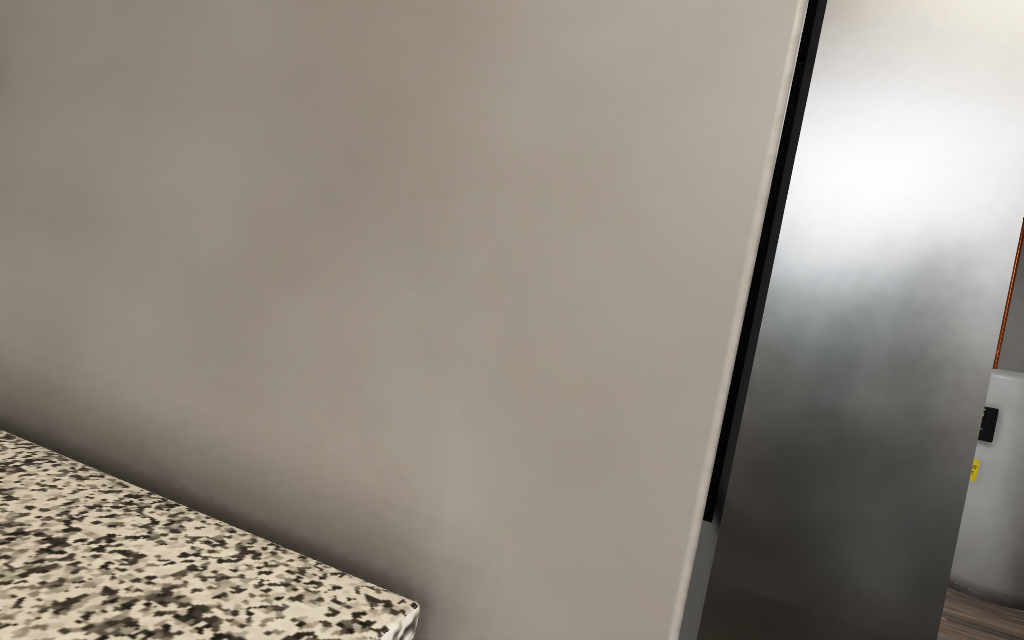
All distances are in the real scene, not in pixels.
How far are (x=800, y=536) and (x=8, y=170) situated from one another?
476 millimetres

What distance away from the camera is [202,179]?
0.302 metres

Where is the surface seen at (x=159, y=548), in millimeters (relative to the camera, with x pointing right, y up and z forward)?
(-140, -90, 226)

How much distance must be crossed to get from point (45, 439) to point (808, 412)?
39.7cm

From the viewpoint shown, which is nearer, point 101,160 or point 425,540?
point 425,540

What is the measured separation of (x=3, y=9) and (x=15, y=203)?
0.133 metres

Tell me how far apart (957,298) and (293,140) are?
0.284m

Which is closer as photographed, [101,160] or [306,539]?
[306,539]

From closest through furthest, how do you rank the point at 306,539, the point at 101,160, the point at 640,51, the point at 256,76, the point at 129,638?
1. the point at 129,638
2. the point at 640,51
3. the point at 306,539
4. the point at 256,76
5. the point at 101,160

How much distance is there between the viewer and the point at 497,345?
239mm

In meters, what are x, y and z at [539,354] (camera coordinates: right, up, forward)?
(0.011, -0.014, 0.233)

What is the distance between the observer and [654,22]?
226 mm

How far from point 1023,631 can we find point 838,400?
3.953 metres

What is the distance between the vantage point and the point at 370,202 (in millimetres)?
266

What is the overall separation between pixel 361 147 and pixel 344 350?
0.314 feet

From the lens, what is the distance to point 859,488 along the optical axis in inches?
7.56

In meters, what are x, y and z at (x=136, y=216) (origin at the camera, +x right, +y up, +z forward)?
(-0.208, 0.057, 0.317)

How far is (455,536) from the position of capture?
240 mm

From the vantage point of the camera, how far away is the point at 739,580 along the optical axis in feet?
0.664

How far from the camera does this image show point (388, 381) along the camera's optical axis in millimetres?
256

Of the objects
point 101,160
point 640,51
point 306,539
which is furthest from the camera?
point 101,160

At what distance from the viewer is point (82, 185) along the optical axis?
1.095 ft

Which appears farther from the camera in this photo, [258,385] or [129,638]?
[258,385]
